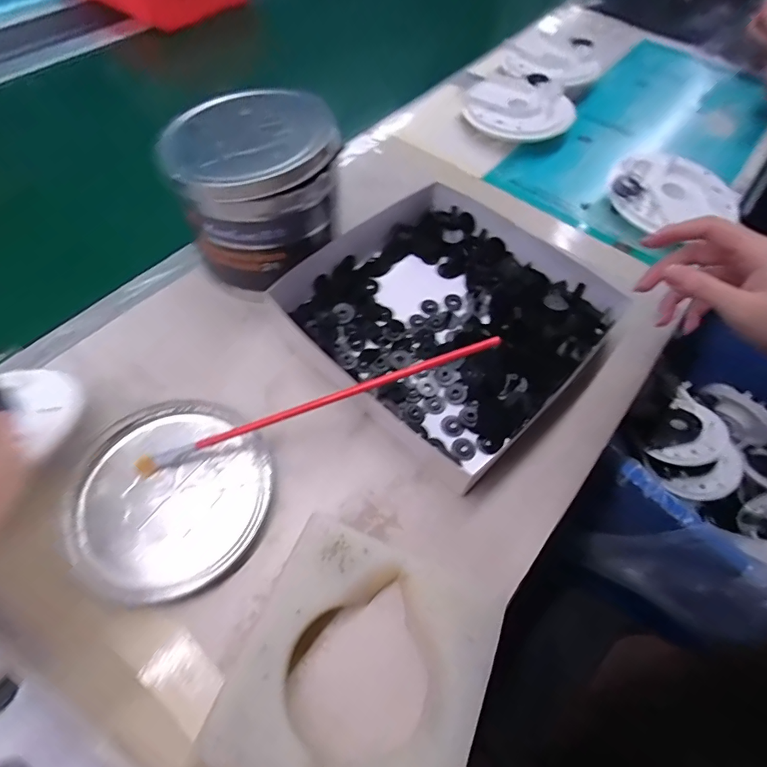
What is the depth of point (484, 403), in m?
0.349
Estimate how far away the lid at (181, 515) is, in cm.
29.6
